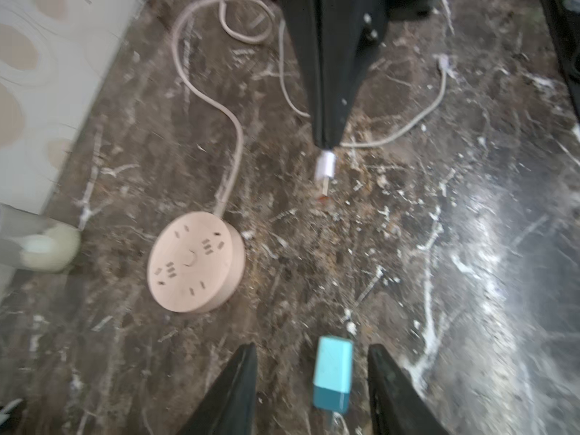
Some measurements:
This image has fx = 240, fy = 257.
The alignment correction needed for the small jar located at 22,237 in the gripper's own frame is 341 millimeters left and 64 millimeters down.
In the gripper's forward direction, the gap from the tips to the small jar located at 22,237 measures 184 millimeters.
